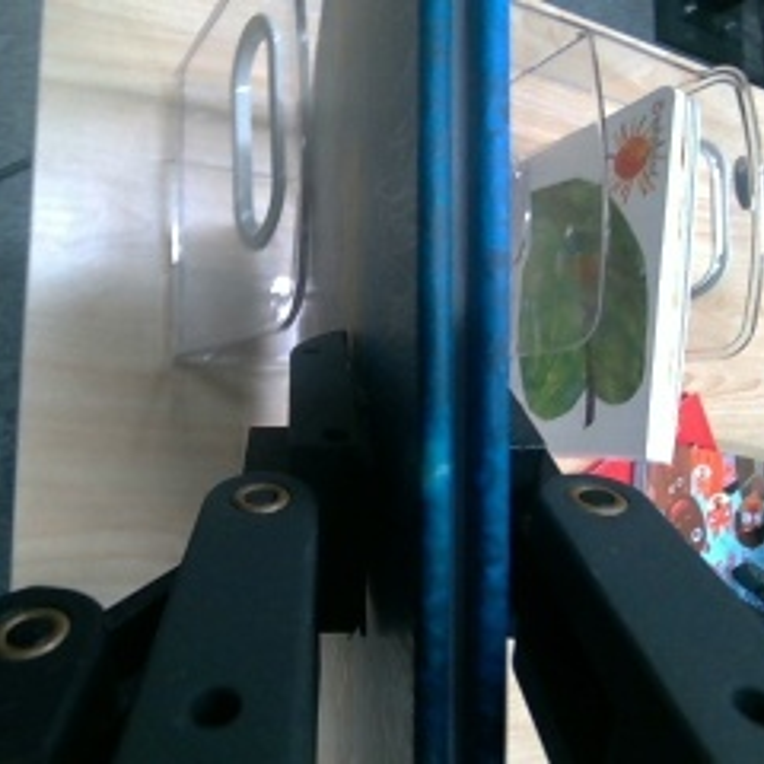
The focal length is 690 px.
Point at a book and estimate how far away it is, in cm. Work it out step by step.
Position in the image: (600, 294)
Endpoints: (597, 458), (609, 117)
Size in the image = √((609 − 597)² + (458 − 117)²) = 341 px
True size ≈ 17.0 cm
Depth = focal length × true size / size in the image = 690 × 17.0 / 341 = 34.4 cm
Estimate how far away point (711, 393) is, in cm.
53.4
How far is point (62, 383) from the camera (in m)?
0.320
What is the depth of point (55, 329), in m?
0.319
